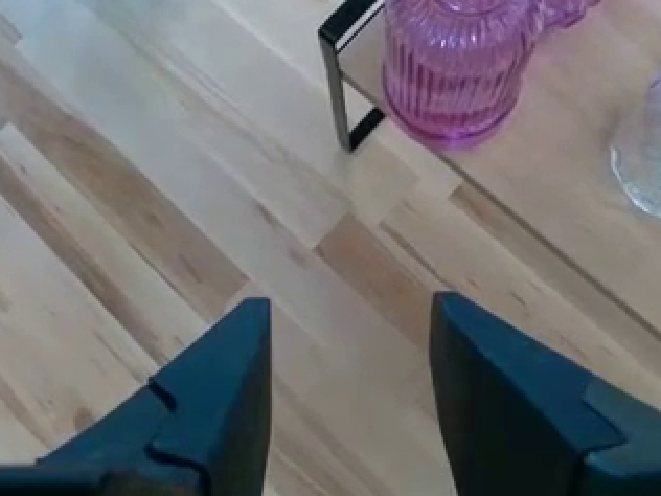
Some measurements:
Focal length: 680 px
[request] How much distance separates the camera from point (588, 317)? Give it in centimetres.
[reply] 45.6 centimetres
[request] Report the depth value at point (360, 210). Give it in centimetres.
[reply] 48.0 centimetres
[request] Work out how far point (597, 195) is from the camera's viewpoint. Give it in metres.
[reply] 0.321 metres
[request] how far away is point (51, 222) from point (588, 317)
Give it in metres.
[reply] 0.386 metres
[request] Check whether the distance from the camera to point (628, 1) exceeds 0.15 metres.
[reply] yep
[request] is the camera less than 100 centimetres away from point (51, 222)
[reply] yep
